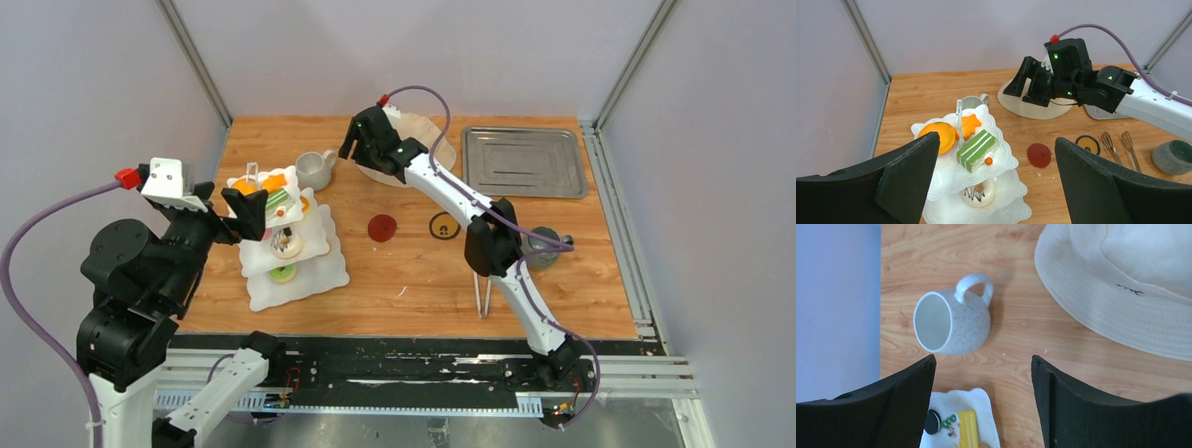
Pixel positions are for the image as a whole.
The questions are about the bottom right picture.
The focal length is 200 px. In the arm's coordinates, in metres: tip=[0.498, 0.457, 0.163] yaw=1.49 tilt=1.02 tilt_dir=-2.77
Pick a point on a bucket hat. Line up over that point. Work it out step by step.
Bucket hat: at (1123, 293)
Where the gripper would land: (1049, 350)
Error right in the image ~ 0.081 m
Error up in the image ~ 0.062 m
Image right, in the arm's axes = (cos(yaw), sin(yaw)) = (cos(1.49), sin(1.49)) = (0.081, 0.997)
Image up, in the arm's axes = (-sin(yaw), cos(yaw)) = (-0.997, 0.081)
Move = error right * image right + error up * image up = 0.081 * (0.081, 0.997) + 0.062 * (-0.997, 0.081) = (-0.055, 0.086) m
Target = tip + move = (0.498, 0.457) + (-0.055, 0.086) = (0.443, 0.543) m
Length of the move = sqrt((-0.055)**2 + 0.086**2) = 0.102 m
Lined up already (within 0.02 m)? 0.102 >= 0.02, so no
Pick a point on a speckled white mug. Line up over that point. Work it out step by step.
Speckled white mug: at (952, 322)
Where the gripper would land: (1049, 350)
Error right in the image ~ -0.086 m
Error up in the image ~ 0.035 m
Image right, in the arm's axes = (cos(yaw), sin(yaw)) = (cos(1.49), sin(1.49)) = (0.081, 0.997)
Image up, in the arm's axes = (-sin(yaw), cos(yaw)) = (-0.997, 0.081)
Move = error right * image right + error up * image up = -0.086 * (0.081, 0.997) + 0.035 * (-0.997, 0.081) = (-0.042, -0.083) m
Target = tip + move = (0.498, 0.457) + (-0.042, -0.083) = (0.456, 0.374) m
Length of the move = sqrt((-0.042)**2 + (-0.083)**2) = 0.093 m
Lined up already (within 0.02 m)? 0.093 >= 0.02, so no
